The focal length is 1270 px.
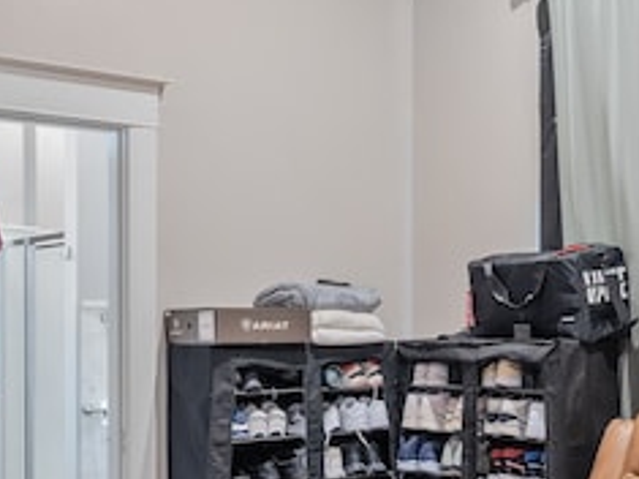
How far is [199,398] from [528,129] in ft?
5.68

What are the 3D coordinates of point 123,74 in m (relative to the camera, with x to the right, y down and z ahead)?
(-0.72, -0.60, 4.71)

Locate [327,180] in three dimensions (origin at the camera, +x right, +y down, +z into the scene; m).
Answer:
(0.03, -0.24, 5.37)

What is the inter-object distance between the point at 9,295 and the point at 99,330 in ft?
2.97

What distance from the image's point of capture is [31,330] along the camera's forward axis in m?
6.63

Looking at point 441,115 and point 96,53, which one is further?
point 441,115

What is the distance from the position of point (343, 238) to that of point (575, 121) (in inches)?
44.3

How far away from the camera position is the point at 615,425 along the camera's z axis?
14.4 feet

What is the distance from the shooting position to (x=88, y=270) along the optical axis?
237 inches

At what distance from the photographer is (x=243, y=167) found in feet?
16.7

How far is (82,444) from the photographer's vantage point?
6.03m

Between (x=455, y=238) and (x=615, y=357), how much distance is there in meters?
1.04

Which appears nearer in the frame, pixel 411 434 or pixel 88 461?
pixel 411 434

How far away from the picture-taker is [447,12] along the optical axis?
5565mm

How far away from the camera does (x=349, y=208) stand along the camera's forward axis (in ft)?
17.8

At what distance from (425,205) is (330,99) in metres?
0.64

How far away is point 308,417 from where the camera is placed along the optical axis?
15.8 feet

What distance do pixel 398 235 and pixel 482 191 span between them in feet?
1.57

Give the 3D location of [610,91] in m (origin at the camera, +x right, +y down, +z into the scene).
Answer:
(1.07, -0.55, 4.72)

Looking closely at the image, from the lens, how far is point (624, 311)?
15.0ft
